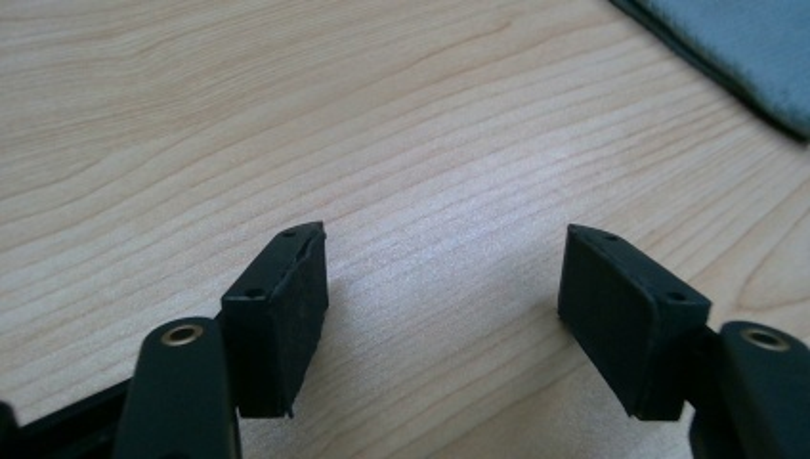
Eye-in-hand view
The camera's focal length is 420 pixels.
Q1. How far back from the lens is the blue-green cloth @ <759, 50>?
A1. Around 15.8cm

